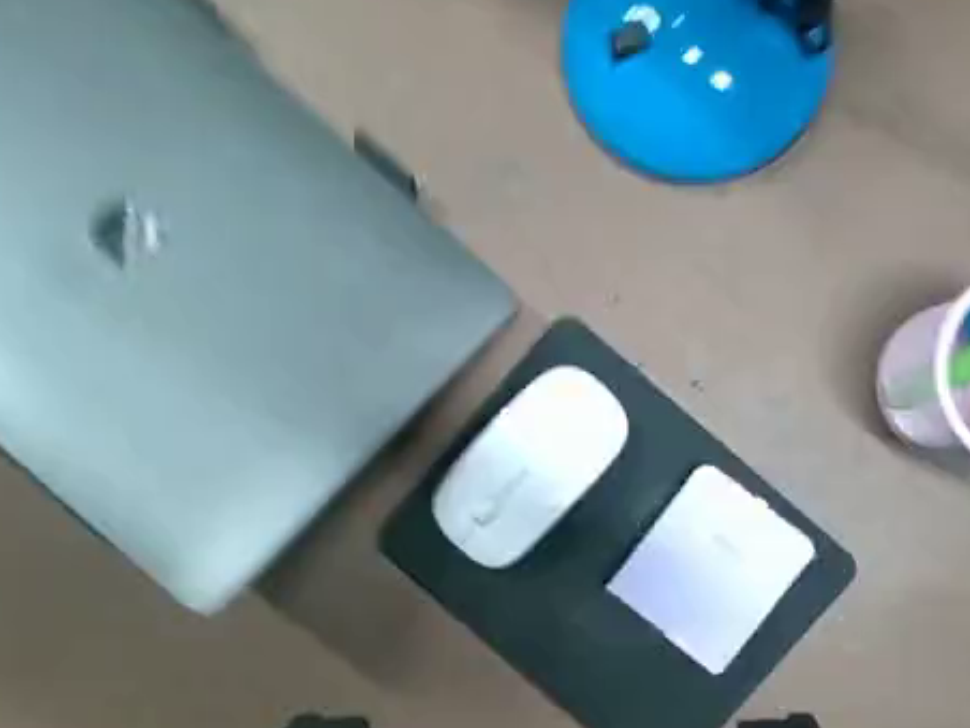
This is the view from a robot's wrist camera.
would the mouse @ (x=533, y=469) be more than 96 mm across
Options: Yes | No
No
Find the true width of the phone @ (x=711, y=563).
Options: 72 mm | 136 mm
72 mm
How far into the scene is the laptop @ (x=153, y=271), counting from the camera?
Options: 182 mm | 356 mm
356 mm
Whats the length of the mouse @ (x=533, y=469)
Options: 55 mm | 106 mm
106 mm
how far is it the pink cup @ (x=919, y=376) to the mouse @ (x=533, y=469)
Options: 297 mm | 497 mm | 106 mm | 177 mm
177 mm
